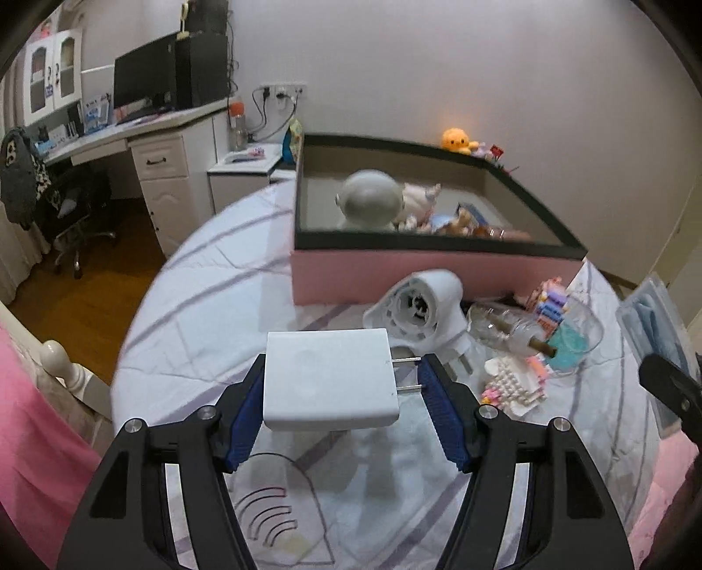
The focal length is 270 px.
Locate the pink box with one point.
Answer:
[394,276]

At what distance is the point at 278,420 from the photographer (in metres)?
0.084

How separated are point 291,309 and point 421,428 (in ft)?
0.367

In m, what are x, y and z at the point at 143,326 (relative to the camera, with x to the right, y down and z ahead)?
(-0.144, 0.027, 0.153)

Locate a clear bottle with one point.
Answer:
[508, 329]

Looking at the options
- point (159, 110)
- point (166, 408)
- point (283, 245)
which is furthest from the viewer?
point (159, 110)

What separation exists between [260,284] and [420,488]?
169 millimetres

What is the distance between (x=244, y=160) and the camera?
1090 mm

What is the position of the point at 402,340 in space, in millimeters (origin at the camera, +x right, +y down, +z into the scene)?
(33, 29, 148)

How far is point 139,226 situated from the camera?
1408 millimetres

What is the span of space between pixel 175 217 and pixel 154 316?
1134 millimetres

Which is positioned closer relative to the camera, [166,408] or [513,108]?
[166,408]

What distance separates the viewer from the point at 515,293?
210 mm

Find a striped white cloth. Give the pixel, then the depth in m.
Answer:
(210, 281), 0.189 m

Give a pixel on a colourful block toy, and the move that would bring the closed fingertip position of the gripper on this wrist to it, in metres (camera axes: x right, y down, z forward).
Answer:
(550,303), offset (0.148, -0.024, 0.023)

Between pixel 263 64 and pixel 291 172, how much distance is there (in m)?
0.651

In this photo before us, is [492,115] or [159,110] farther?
[492,115]

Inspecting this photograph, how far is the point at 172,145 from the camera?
30.96 inches

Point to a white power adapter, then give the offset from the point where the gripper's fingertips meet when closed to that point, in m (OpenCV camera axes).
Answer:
[327, 382], offset (-0.006, -0.001, -0.037)

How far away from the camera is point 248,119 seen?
1174 millimetres

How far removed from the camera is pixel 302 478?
0.346 ft

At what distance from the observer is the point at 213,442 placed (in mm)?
62
